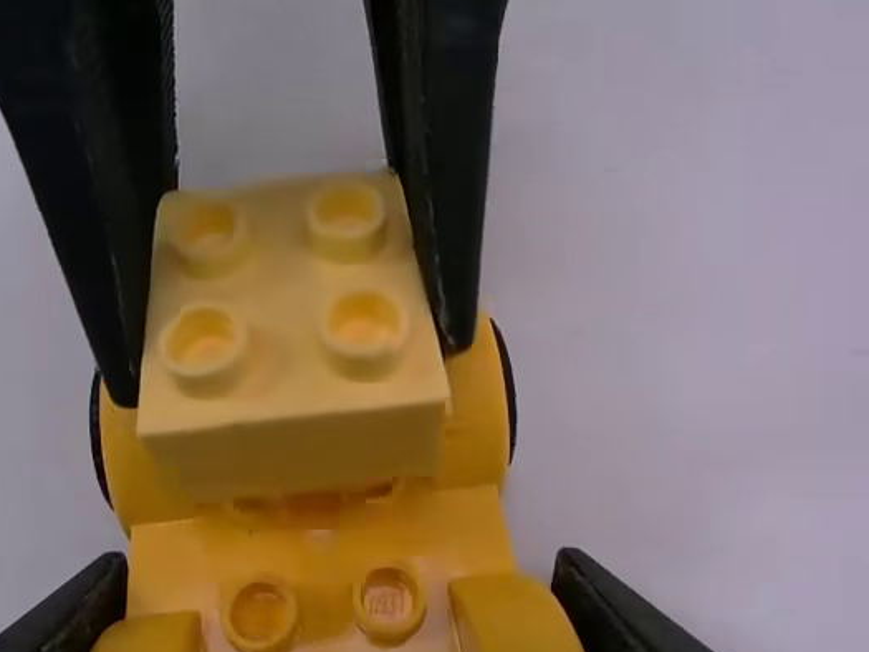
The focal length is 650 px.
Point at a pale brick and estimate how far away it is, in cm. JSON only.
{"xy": [292, 402], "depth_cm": 6.9}
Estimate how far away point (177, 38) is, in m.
0.186
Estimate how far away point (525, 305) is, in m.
0.131
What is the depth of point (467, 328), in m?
0.075
